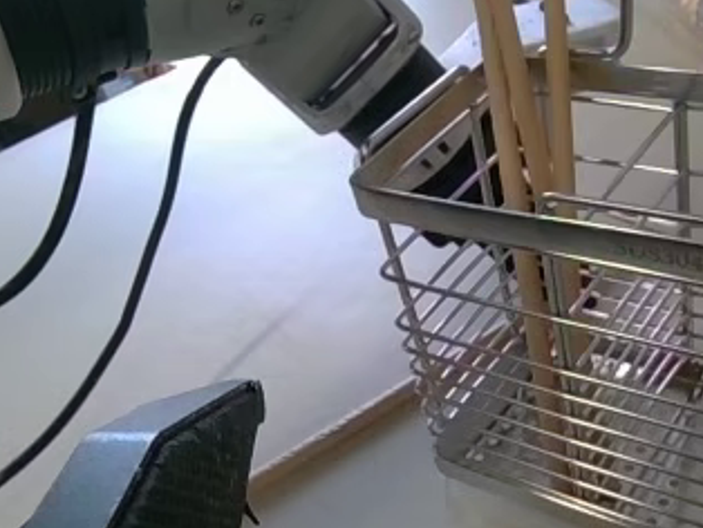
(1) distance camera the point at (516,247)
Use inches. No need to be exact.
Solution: 9 in
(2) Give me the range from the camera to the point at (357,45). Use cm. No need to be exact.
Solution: 34 cm
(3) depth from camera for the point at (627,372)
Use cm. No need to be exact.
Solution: 33 cm
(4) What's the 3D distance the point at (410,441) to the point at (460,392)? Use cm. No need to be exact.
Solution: 4 cm
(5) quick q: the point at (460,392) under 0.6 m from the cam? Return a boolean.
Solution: true
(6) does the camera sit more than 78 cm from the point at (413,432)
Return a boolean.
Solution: false
